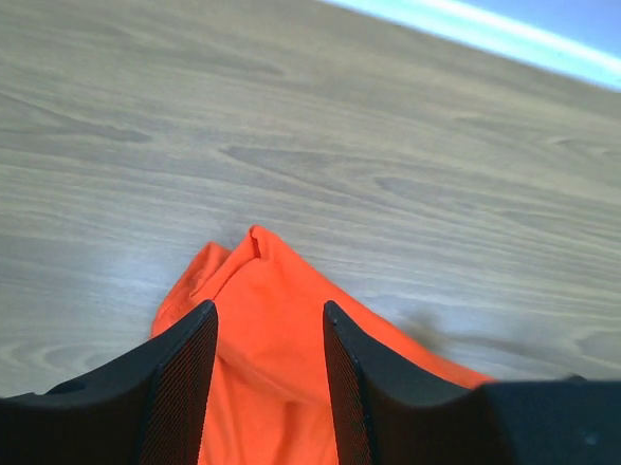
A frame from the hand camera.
end effector tip to the orange cloth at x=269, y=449 distance = 18 cm
